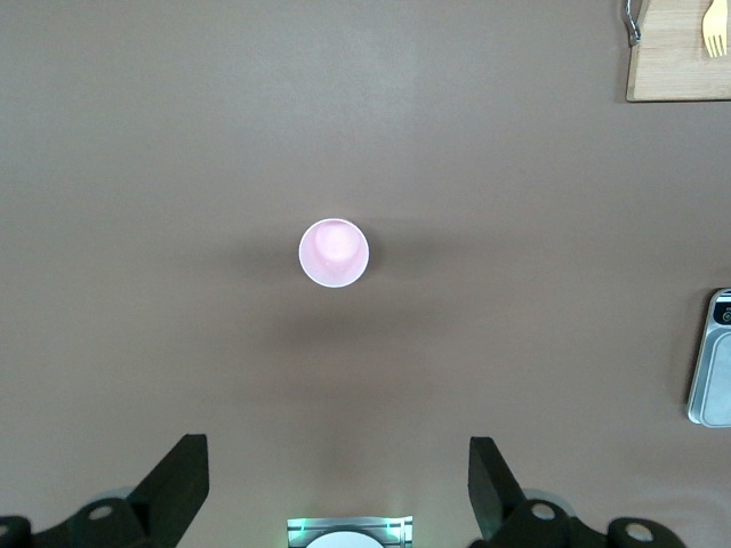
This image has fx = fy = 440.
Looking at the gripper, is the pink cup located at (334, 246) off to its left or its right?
That's left.
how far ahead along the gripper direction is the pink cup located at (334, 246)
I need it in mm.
394 millimetres more.
